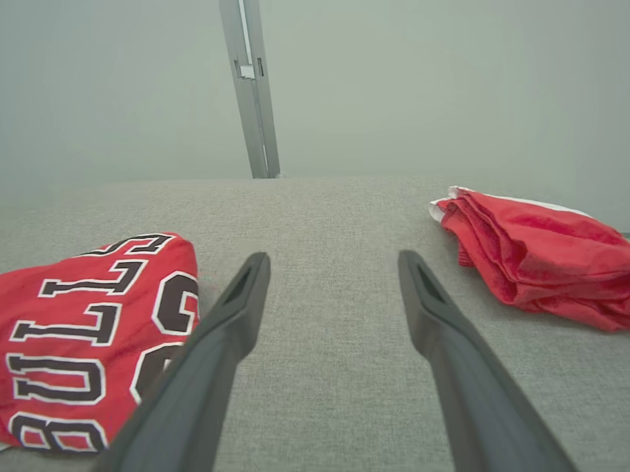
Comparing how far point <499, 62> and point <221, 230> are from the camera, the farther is point <499, 62>.
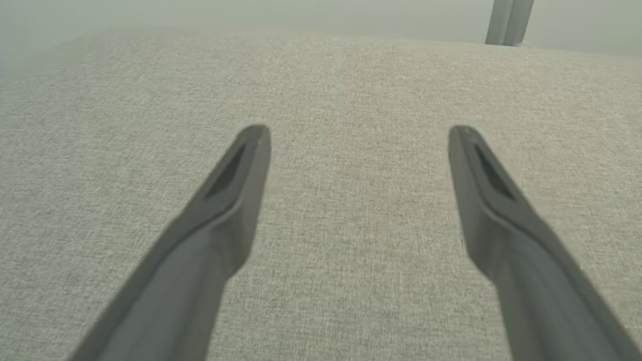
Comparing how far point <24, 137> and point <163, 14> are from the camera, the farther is point <163, 14>.
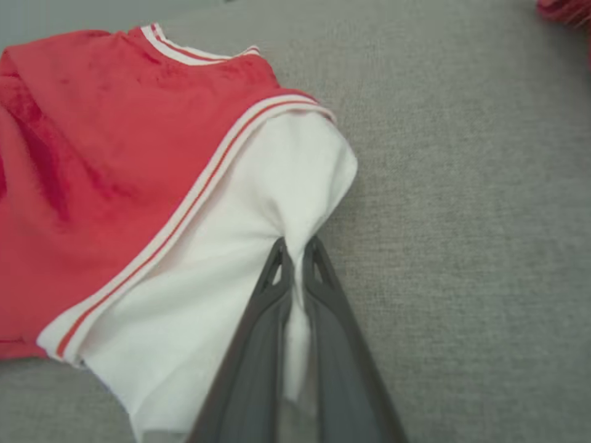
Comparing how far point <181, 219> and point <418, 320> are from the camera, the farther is point <181, 219>.
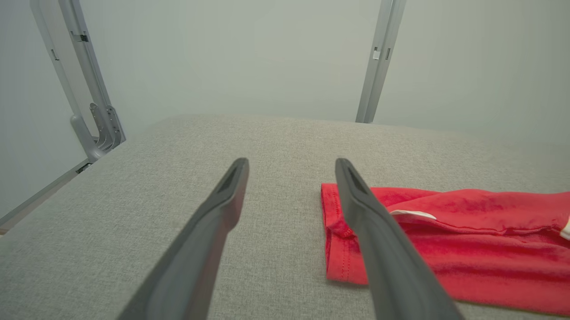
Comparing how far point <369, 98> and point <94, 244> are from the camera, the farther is point <369, 98>.
